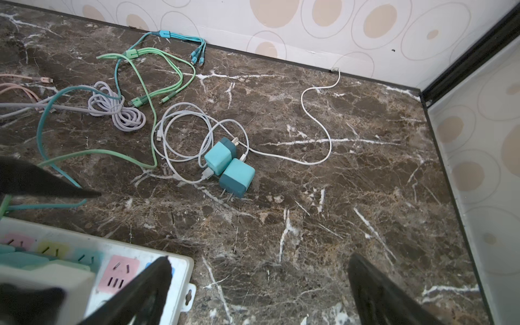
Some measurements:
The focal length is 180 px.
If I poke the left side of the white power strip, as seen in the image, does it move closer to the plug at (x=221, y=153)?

yes

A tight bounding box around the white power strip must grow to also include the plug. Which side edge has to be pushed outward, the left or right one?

right

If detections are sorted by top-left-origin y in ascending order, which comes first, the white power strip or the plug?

the plug

